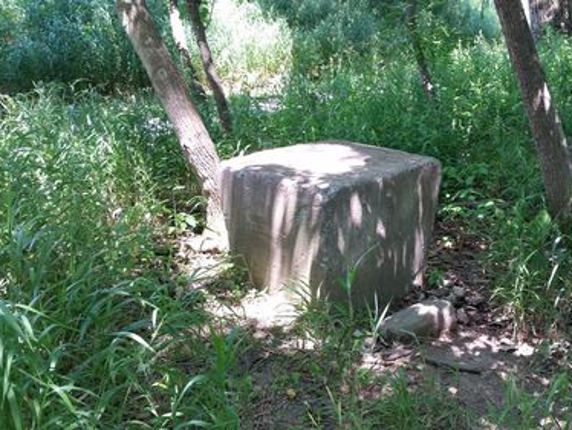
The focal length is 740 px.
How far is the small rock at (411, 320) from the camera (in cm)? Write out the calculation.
Endpoints: (377, 328), (455, 317)
Actual span ~ 37.6 cm
Span in the image = sqrt((455 - 377)**2 + (328 - 317)**2) = 79 px
Depth = focal length * actual span / span in the image = 740 * 37.6 / 79 = 352.2 cm
